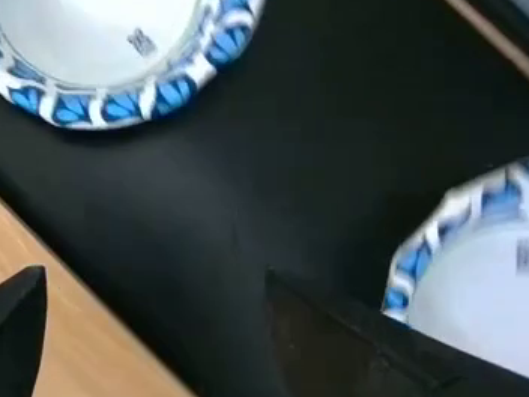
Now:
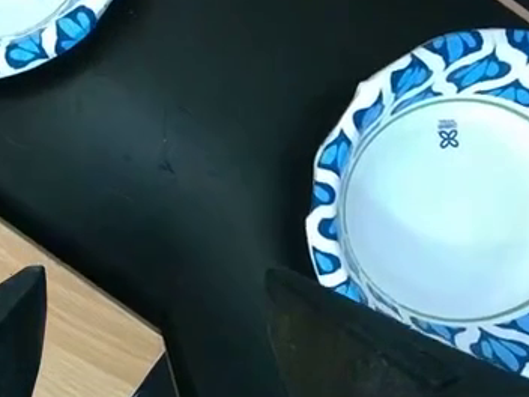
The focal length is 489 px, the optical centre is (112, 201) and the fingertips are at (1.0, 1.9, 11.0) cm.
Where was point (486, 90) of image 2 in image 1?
out of view
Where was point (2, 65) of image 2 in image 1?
[96, 117]
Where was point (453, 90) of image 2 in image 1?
out of view
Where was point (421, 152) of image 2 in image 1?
[496, 274]
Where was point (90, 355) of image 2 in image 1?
out of view
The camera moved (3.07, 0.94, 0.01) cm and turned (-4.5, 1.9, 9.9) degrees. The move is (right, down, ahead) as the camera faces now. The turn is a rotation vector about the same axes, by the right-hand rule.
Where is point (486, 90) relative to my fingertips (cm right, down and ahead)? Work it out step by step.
In image 1: out of view, so can't triangulate
Depth ≈ 26.5 cm
Right of the camera ≈ 20.6 cm
Down from the camera ≈ -6.1 cm
From the fingertips = (right, down, depth) − fingertips = (20.6, -6.1, 26.5) − (1.0, 1.9, 11.0) = (19.6, -8.0, 15.5) cm
Is that point where the fingertips would close? no
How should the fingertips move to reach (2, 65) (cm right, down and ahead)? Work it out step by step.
In image 1: (96, 117)
Lens distortion: small
With the camera's turn undone = (96, 117) rotated by (4.5, -1.9, -9.9) degrees = (62, 82)
Shift in x = 62 − 2 = 60 px
Pixels from centre = 62 − 112 = -50 px
Depth = (focal length × move right − pixels from centre × move ahead) / shift = (489 × 3.07 − (-50) × 0.01) / 60 = (1501.23 − (-0.5)) / 60 = 1501.73 / 60 = 25.0 cm
Right of the camera = (x − centre x) × depth / focal length = (2 − 112) × 25.0 / 489 = -5.6 cm
Down from the camera = (y − centre y) × depth / focal length = (65 − 201) × 25.0 / 489 = -7.0 cm
From the fingertips = (right, down, depth) − fingertips = (-5.6, -7.0, 25.0) − (1.0, 1.9, 11.0) = (-6.6, -8.9, 14.0) cm
Is that point where the fingertips would close? no
